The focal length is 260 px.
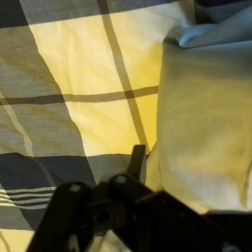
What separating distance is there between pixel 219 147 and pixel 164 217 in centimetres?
12.1

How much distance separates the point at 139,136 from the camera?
0.954ft

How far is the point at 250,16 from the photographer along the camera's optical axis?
169 millimetres

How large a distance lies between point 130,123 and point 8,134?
6.62 inches

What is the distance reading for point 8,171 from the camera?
1.287 ft

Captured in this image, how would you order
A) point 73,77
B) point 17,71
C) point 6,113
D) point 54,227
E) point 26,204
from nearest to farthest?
point 54,227
point 73,77
point 17,71
point 6,113
point 26,204

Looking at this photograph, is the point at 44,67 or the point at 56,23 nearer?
the point at 56,23

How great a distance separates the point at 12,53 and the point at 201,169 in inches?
8.72

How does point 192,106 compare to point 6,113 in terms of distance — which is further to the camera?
point 6,113

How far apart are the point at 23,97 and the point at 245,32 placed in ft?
0.804

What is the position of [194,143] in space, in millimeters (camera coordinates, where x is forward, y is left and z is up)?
(193, -53, -14)

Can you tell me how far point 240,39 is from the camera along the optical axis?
17.5cm

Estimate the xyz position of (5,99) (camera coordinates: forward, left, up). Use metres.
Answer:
(0.323, 0.137, 0.030)

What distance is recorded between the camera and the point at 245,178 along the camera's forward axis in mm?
191

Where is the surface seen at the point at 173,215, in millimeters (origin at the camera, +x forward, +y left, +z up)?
(83, -16, -30)

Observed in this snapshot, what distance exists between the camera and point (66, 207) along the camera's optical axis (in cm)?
10.0

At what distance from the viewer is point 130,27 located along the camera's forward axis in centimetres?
22.6

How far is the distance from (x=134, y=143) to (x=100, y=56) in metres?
0.104

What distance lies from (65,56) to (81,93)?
4.0 cm

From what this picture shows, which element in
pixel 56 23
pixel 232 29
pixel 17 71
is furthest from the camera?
pixel 17 71

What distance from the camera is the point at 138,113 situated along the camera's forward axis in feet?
0.904

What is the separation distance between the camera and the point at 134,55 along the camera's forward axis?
0.785 ft
